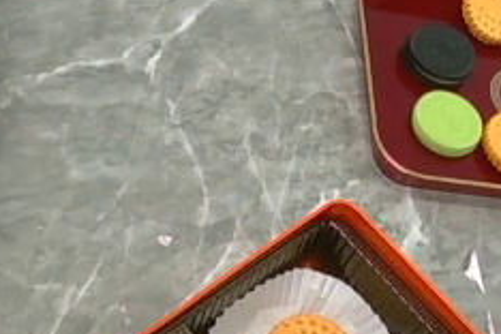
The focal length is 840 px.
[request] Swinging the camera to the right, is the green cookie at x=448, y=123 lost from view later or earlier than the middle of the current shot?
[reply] Later
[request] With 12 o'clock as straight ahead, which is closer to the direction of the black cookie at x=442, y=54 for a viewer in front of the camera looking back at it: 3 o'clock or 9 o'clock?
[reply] 9 o'clock
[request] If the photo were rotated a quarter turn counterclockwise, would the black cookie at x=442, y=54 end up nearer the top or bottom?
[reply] Top
